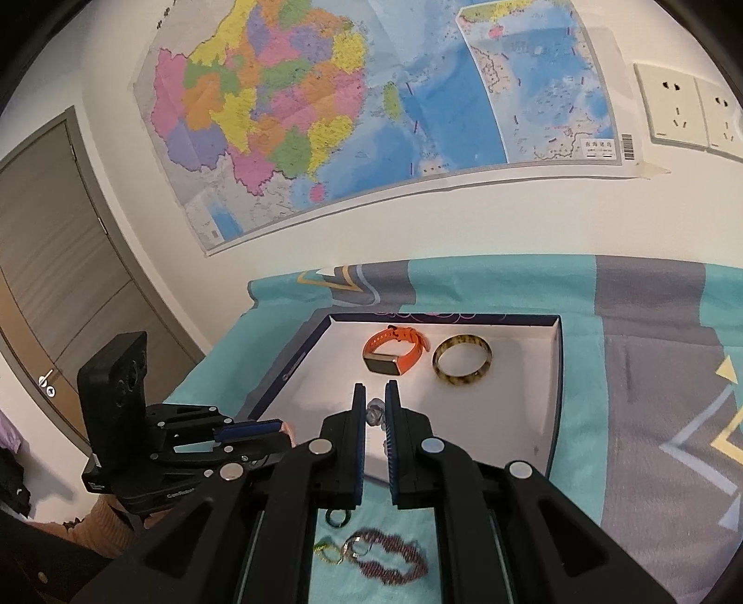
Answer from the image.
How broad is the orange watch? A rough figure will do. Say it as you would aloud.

seven centimetres

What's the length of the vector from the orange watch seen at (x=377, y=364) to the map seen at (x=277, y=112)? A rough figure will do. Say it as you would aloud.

thirty-eight centimetres

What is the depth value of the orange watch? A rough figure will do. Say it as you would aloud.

thirty centimetres

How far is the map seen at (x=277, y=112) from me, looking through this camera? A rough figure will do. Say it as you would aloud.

thirty-two centimetres

